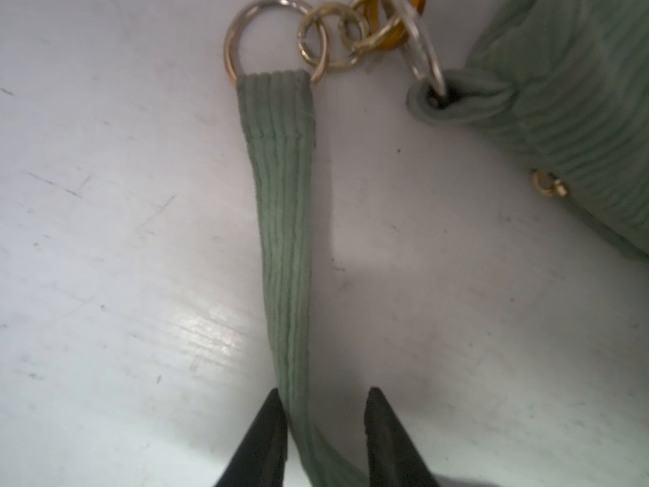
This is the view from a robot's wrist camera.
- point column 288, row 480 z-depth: 4.0 in
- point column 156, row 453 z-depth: 3.8 in
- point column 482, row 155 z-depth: 3.6 in
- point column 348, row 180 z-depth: 3.6 in
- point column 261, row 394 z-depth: 3.8 in
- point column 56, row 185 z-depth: 3.4 in
